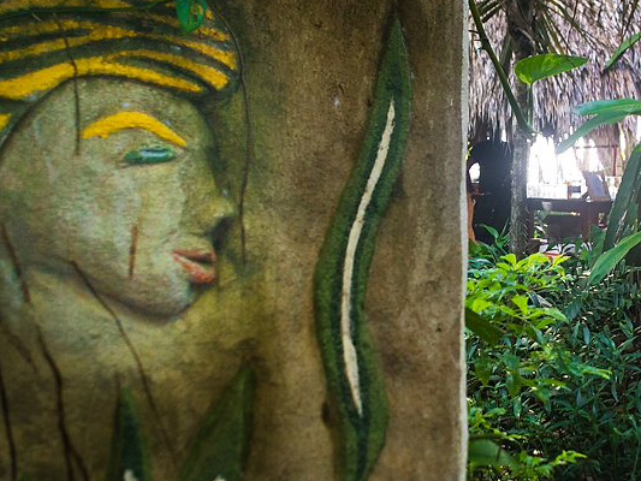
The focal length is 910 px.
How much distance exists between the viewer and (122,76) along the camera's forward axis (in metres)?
1.28

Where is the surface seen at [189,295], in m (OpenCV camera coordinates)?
(-0.18, 0.07, 1.27)

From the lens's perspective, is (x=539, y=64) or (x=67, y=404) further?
(x=539, y=64)

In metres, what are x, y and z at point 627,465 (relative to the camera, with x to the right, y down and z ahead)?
(1.30, 0.96, 3.76)

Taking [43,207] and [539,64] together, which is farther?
[539,64]

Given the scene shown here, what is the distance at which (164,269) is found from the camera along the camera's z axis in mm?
1261

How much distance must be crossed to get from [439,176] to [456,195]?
40mm

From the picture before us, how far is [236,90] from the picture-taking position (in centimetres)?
130

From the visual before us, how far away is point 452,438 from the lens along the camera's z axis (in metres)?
1.33

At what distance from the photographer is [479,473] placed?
11.2ft

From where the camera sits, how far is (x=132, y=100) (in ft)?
4.17

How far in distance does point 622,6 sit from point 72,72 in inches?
171

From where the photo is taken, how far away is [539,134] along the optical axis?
655 cm

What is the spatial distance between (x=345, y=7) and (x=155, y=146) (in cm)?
34

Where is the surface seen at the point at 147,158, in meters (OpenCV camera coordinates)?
(-0.23, -0.11, 1.27)

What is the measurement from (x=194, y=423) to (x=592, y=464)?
2905 mm

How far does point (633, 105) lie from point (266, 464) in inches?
96.5

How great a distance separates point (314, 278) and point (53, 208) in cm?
36

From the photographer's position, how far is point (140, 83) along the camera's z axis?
1.27 metres

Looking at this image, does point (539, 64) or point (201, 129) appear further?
point (539, 64)

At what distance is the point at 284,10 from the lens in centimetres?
131
